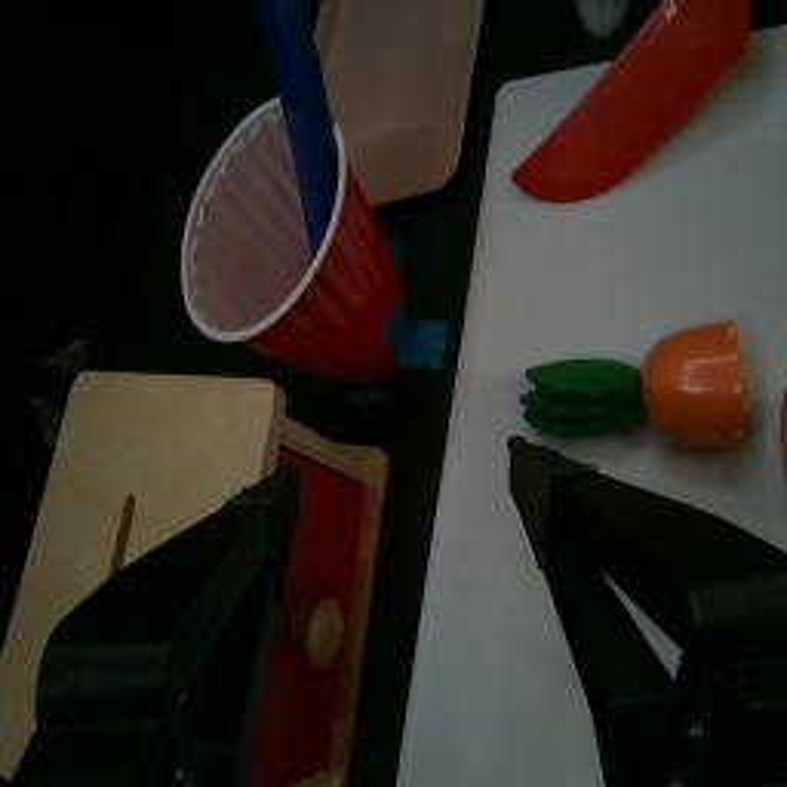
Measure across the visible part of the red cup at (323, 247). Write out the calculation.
True size ≈ 10.4 cm
Endpoints: (192, 200), (395, 273)
Size in the image = √((395 − 192)² + (273 − 200)²) = 216 px
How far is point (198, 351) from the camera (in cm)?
36.7
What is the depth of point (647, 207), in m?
0.23
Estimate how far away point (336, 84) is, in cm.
35.4
